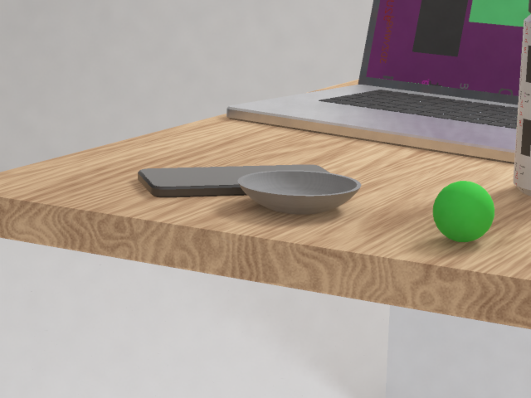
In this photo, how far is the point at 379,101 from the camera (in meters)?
1.443

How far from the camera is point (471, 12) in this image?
1.495 m

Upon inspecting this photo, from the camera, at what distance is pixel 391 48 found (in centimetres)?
154.8

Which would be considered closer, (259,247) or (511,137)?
(259,247)

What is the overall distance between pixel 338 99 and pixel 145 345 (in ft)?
5.034

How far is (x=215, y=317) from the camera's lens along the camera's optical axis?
309.4cm

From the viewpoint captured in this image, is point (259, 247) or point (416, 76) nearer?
point (259, 247)

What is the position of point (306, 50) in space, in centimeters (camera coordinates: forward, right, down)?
(404.3, 11.5, -41.5)

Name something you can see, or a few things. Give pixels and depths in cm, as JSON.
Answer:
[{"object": "ball", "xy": [463, 211], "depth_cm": 91.8}]

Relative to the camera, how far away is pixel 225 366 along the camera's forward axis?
9.127ft

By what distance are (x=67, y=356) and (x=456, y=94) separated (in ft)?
4.915

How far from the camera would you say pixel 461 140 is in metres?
1.243

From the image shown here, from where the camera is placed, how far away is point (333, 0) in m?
3.998

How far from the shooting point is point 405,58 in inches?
60.49

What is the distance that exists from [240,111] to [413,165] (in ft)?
0.803

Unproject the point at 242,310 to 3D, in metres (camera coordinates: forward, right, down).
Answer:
(3.148, -0.050, 0.243)

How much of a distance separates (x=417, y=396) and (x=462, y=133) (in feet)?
4.095

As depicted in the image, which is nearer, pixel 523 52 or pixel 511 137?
pixel 523 52
